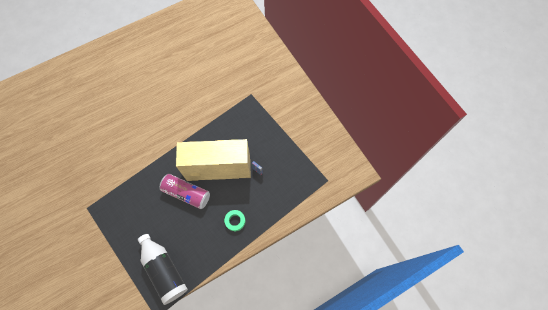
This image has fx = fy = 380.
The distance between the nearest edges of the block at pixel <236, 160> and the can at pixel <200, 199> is 0.7 cm.
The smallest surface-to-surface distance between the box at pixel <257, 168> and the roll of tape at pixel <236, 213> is 12.3 cm.
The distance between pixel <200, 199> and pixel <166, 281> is 22.1 cm.
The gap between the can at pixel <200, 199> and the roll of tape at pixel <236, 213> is 6.7 cm.
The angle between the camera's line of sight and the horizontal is 69 degrees.
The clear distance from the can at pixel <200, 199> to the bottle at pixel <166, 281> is 11.8 cm.
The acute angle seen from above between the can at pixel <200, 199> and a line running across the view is 24 degrees.
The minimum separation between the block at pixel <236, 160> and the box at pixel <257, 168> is 0.6 cm.
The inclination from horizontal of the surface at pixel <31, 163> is 0 degrees.
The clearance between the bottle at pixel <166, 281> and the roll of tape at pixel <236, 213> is 16.6 cm.
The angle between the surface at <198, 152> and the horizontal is 0 degrees.
